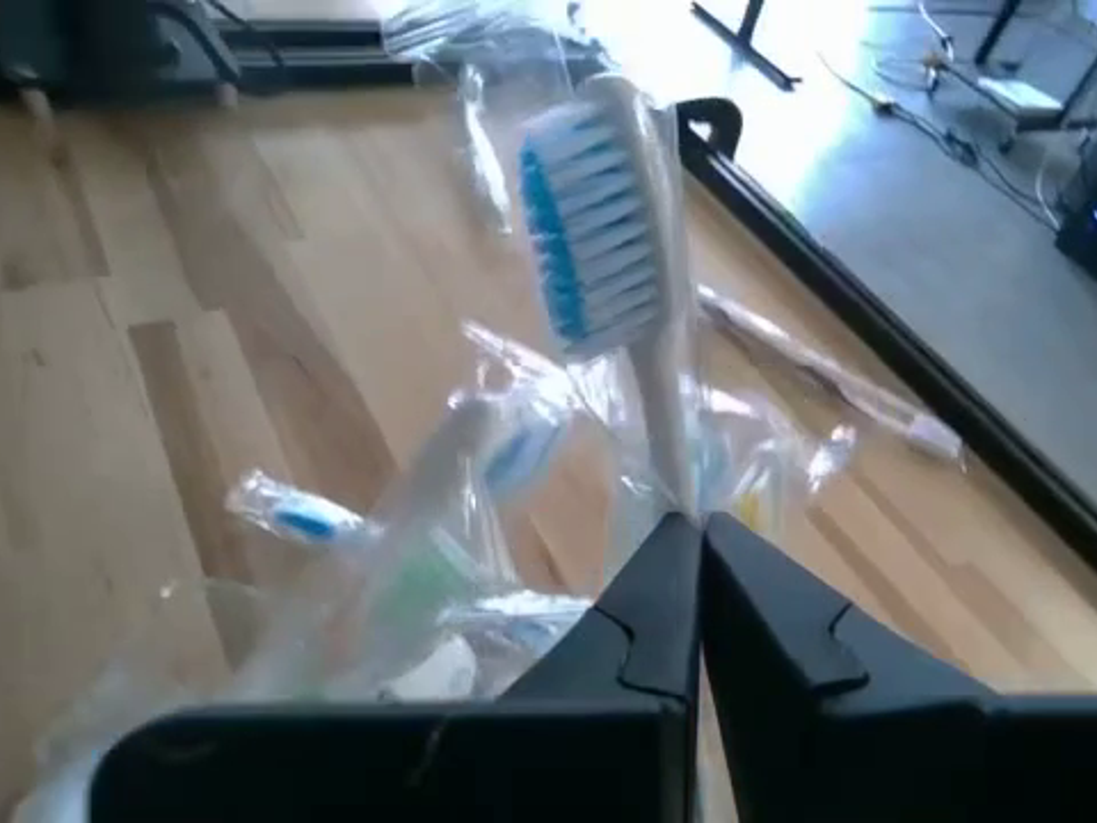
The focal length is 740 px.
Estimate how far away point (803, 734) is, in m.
0.061
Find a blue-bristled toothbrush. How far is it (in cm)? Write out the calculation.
Position in the image: (599, 179)
Edge pixels: (550, 312), (692, 286)
Size in the image = √((692 − 550)² + (312 − 286)²) = 144 px
Actual size ≈ 1.9 cm
Distance = focal length × actual size / size in the image = 740 × 1.9 / 144 = 9.8 cm
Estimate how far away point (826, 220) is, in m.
2.372
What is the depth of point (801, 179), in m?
2.511
